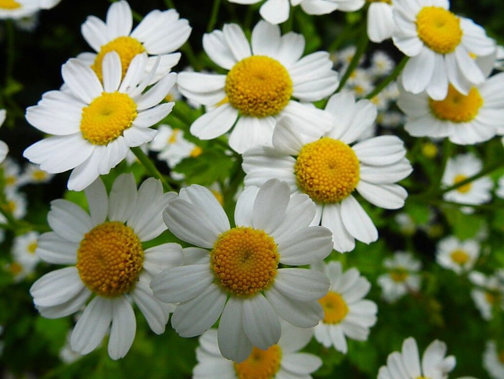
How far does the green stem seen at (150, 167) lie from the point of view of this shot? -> It's 7.6 cm away.
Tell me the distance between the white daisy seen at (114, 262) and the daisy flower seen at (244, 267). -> Looks like 1.5 cm.
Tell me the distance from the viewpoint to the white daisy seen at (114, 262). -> Depth: 7.3 cm.
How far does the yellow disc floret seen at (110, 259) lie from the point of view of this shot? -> The camera is 7.2 cm from the yellow disc floret seen at (110, 259).
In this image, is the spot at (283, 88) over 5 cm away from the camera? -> Yes
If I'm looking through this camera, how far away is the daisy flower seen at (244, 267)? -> About 6.9 cm from the camera.
